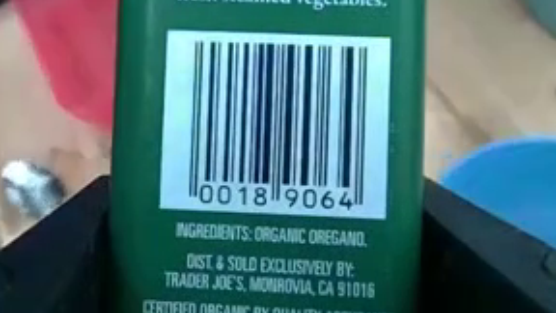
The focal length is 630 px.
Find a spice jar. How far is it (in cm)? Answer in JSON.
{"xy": [267, 172], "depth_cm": 7.9}
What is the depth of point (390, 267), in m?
0.078
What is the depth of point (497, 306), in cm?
6.9
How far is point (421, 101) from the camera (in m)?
0.081
